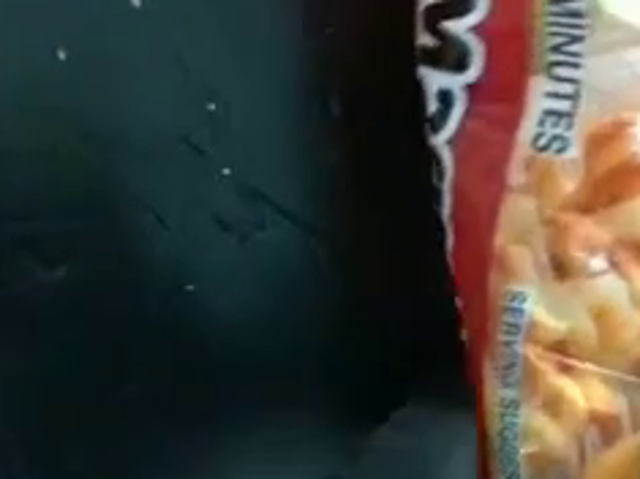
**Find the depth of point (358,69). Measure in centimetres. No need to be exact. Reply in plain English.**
Point (358,69) lies at roughly 12 centimetres from the camera.

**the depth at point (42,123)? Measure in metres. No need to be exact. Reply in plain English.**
The z-distance from the camera to point (42,123) is 0.11 metres.

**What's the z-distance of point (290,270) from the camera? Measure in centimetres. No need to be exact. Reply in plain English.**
Relative to the camera, point (290,270) sits at a depth of 12 centimetres.

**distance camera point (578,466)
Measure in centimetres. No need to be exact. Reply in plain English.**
From the viewpoint of this photo, point (578,466) is 9 centimetres away.

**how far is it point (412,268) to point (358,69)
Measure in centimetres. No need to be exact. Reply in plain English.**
As the crow flies, point (412,268) to point (358,69) is 3 centimetres.

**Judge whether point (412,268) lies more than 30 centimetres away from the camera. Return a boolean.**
false

